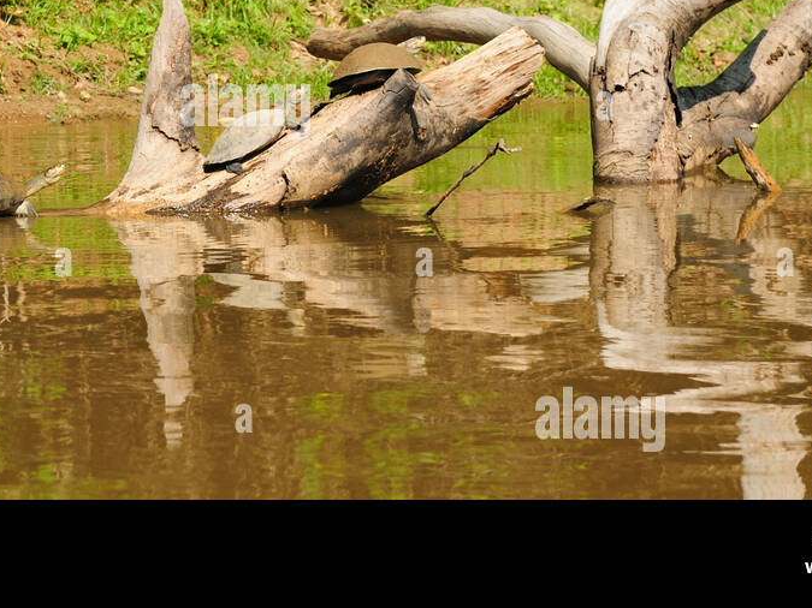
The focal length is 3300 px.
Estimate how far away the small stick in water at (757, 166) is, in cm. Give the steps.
Edge pixels: (734, 139), (773, 194)
Physical span ≈ 34.7 cm
Span in pixels = √((773 - 734)² + (194 - 139)²) = 67 px
Depth = focal length × physical span / span in pixels = 3300 × 34.7 / 67 = 1709.1 cm
